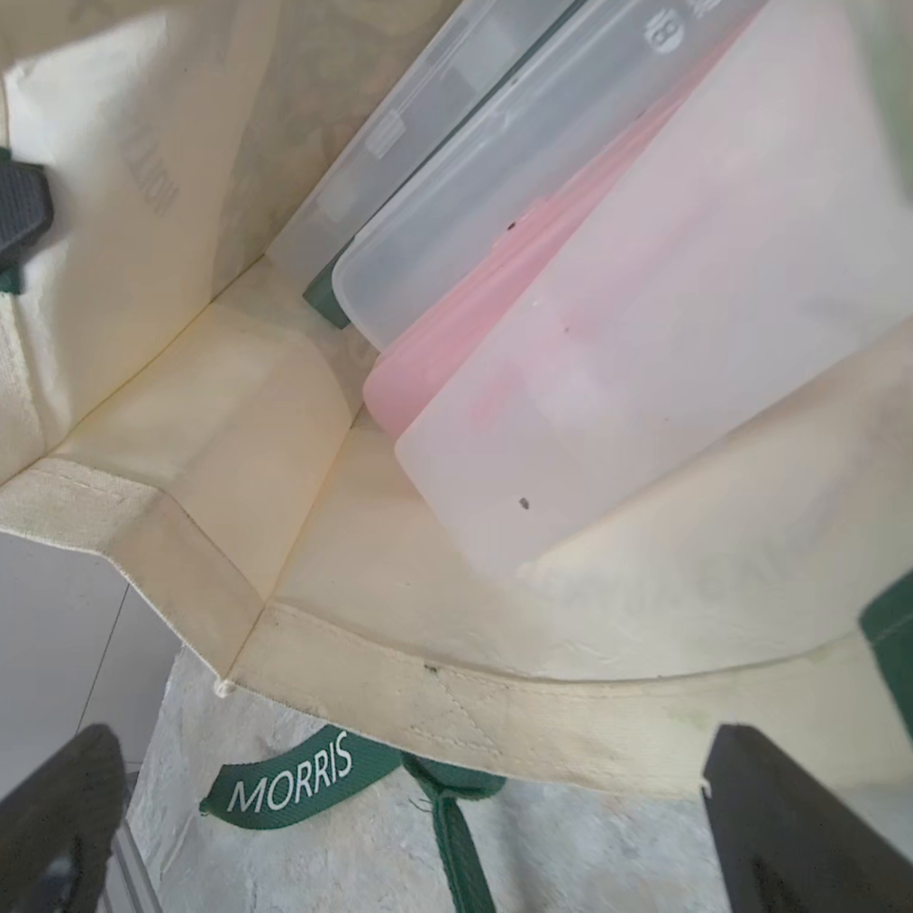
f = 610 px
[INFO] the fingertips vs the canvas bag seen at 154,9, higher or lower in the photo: lower
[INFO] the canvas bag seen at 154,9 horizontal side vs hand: left
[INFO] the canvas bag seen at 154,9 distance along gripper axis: 0.137 m
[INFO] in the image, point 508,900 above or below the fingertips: below
